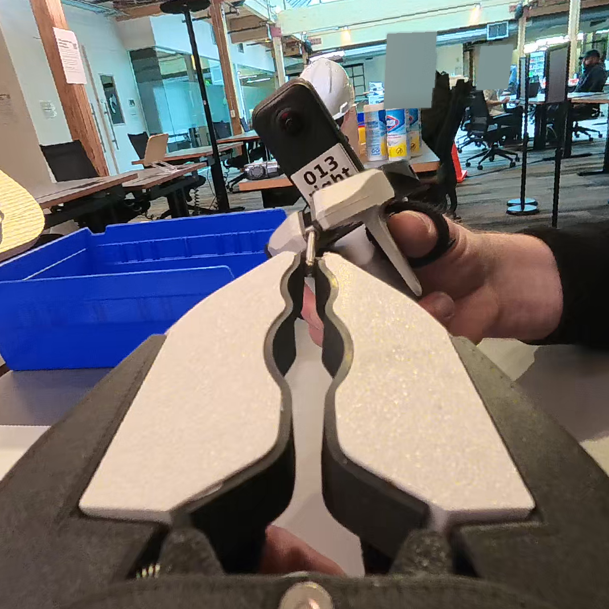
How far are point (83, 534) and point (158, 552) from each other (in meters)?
0.01

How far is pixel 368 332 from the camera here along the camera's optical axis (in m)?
0.10

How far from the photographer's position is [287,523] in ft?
0.86

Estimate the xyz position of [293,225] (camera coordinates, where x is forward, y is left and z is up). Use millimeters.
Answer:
(177, 4, 31)

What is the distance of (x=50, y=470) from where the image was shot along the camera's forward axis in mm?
69

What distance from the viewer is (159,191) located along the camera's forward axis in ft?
11.62

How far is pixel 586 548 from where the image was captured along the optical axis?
0.06 m

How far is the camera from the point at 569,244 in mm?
330

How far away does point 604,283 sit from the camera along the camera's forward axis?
332 mm

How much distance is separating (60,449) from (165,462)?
0.056 ft

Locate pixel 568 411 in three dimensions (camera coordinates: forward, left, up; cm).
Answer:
(31.3, -18.1, -7.3)

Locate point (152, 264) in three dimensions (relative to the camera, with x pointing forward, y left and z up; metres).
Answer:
(0.616, 0.203, 0.055)

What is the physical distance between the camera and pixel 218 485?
67 mm

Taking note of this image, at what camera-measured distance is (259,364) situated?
0.287 ft
